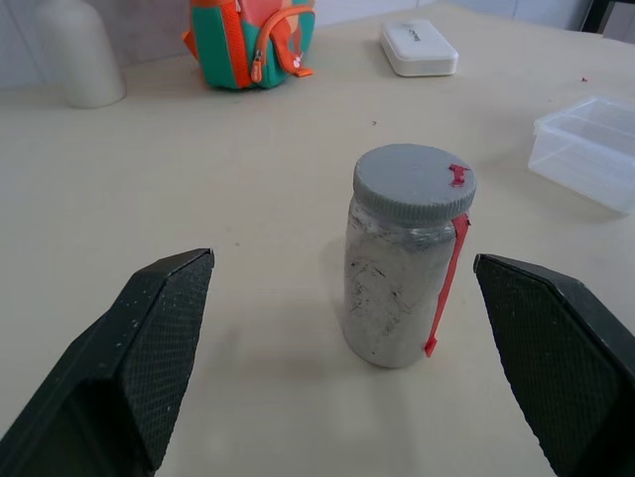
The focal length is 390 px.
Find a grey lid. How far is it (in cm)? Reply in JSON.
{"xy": [402, 181], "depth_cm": 15.4}
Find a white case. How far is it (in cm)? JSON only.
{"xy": [418, 50], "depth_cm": 55.3}
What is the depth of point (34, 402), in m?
0.055
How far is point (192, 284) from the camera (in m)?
0.089
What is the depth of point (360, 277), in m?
0.173
